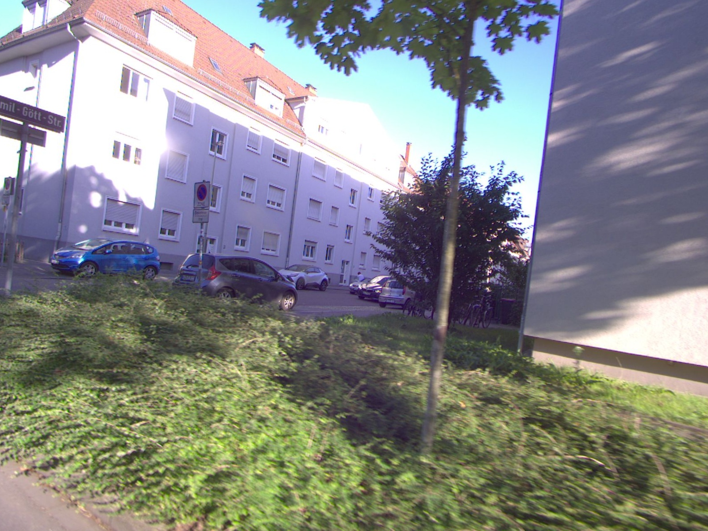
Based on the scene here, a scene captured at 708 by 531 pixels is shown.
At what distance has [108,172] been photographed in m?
20.6

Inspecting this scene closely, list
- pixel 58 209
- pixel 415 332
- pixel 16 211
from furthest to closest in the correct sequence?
pixel 16 211
pixel 58 209
pixel 415 332

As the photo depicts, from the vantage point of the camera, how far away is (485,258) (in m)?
11.6

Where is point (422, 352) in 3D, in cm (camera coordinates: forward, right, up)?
(800, 127, -154)

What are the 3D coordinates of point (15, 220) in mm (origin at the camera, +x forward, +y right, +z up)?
(22310, -17125, 2177)

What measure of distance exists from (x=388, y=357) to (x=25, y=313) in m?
5.12

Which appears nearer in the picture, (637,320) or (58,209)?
(637,320)

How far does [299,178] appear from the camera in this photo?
105 feet

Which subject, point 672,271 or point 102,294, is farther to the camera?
point 672,271

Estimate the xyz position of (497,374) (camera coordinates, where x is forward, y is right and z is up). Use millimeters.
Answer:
(6981, 2313, -1696)

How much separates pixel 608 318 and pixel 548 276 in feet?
4.25

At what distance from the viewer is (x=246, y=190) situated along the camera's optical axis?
28.2m

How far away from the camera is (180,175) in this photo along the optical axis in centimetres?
2399

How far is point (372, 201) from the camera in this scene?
1623 inches

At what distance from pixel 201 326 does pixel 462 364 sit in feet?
14.5

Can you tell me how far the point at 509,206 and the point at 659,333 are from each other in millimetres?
5370

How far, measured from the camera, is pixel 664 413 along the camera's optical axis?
18.7 feet

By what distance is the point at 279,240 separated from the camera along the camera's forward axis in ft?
102

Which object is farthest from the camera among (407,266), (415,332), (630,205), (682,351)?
(407,266)

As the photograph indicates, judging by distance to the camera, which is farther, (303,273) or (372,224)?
(372,224)

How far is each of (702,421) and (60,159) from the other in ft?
78.6

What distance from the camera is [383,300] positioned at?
22.4 m

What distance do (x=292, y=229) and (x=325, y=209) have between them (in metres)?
4.21
